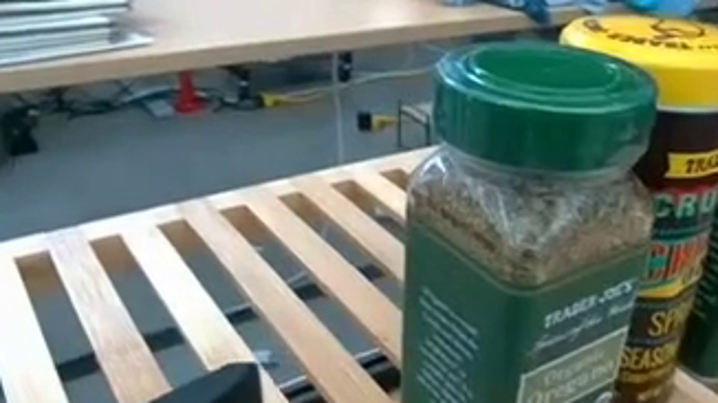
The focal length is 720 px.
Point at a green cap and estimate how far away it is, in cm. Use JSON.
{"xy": [547, 106], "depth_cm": 12.7}
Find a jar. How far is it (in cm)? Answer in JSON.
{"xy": [527, 197], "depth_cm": 14.0}
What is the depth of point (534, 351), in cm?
15.2
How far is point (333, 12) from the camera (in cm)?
110.8
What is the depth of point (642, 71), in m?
0.147
